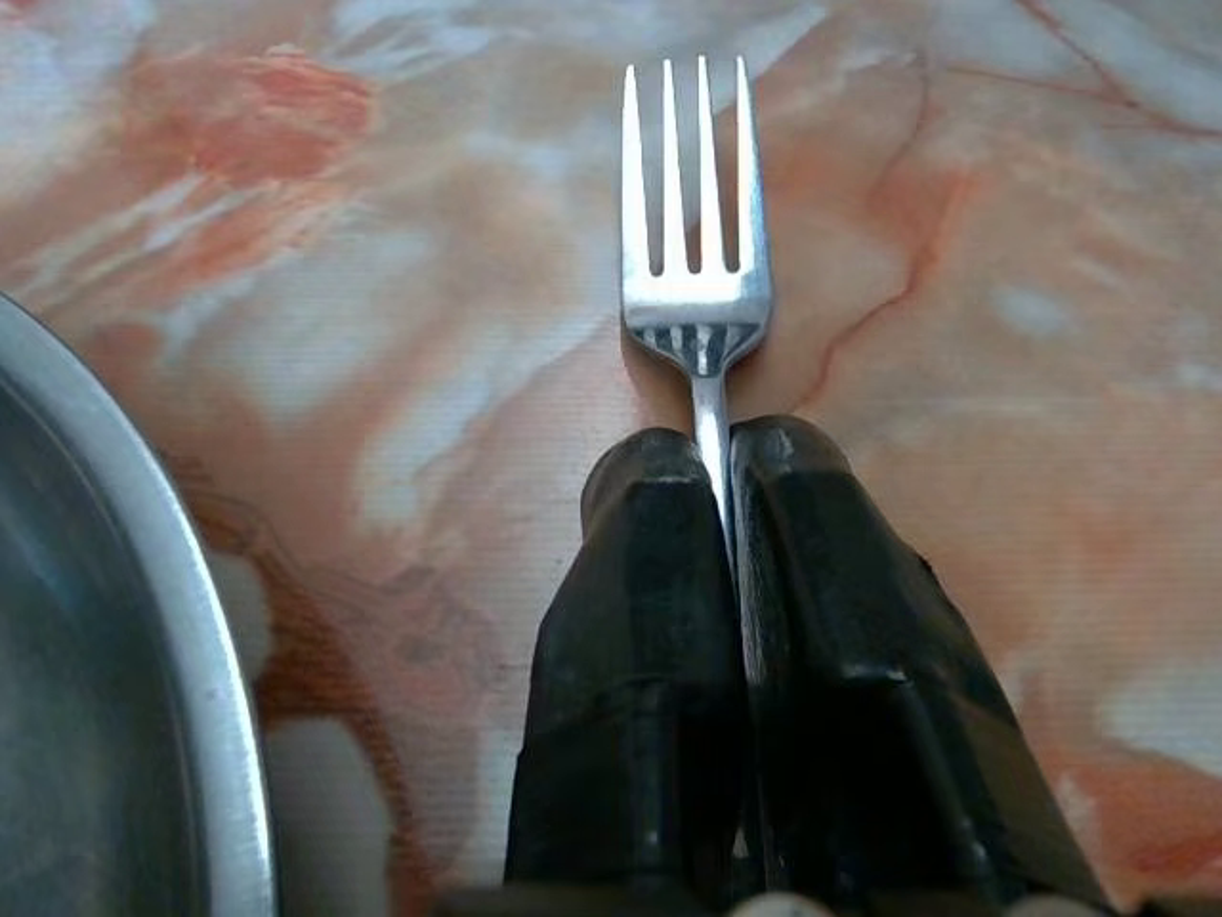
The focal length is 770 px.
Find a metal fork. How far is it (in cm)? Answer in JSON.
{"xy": [701, 319], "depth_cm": 12.1}
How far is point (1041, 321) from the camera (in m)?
0.127
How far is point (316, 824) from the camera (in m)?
0.087
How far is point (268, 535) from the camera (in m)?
0.105
